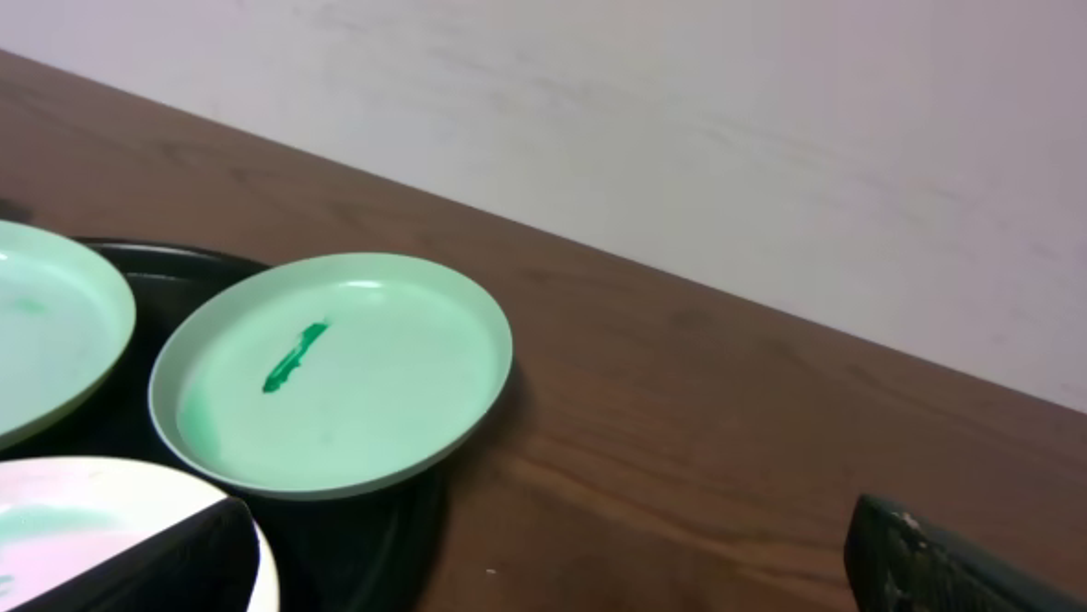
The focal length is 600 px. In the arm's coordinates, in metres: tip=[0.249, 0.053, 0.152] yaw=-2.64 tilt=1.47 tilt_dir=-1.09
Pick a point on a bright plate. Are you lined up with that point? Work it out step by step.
Bright plate: pixel (52, 513)
Going straight down, the gripper lands: below the picture
Error right in the picture ~ -0.170 m
Error up in the picture ~ 0.102 m
Picture right, in the arm's axes = (cos(yaw), sin(yaw)) = (cos(-2.64), sin(-2.64)) = (-0.877, -0.481)
Picture up, in the arm's axes = (-sin(yaw), cos(yaw)) = (0.481, -0.877)
Move = error right * picture right + error up * picture up = -0.170 * (-0.877, -0.481) + 0.102 * (0.481, -0.877) = (0.198, -0.008) m
Goal = tip + move = (0.249, 0.053) + (0.198, -0.008) = (0.447, 0.045) m
Length of the move = sqrt(0.198**2 + (-0.008)**2) = 0.198 m
Lined up (within 0.02 m)? 0.198 >= 0.02, so no
